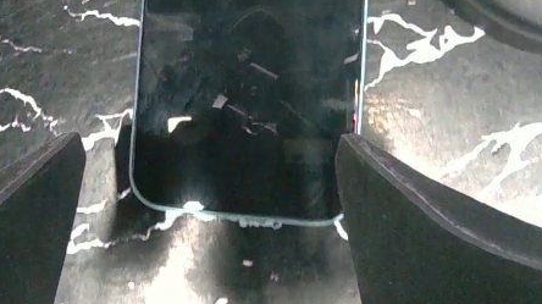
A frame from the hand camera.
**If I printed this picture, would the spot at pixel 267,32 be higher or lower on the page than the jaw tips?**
Higher.

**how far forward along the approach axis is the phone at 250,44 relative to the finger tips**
About 3.7 cm.

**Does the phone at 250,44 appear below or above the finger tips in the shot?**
Above.

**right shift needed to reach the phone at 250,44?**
yes

